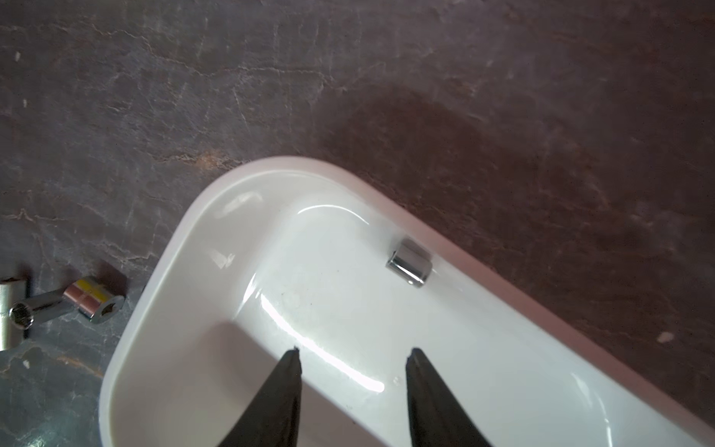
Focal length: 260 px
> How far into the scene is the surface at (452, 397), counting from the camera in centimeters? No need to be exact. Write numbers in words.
seven centimetres
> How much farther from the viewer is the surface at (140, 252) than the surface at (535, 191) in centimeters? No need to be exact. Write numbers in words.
three centimetres
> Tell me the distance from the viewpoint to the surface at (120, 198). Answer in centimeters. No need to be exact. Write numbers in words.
eighteen centimetres
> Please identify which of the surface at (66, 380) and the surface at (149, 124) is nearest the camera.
the surface at (149, 124)
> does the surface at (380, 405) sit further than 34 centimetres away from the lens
no
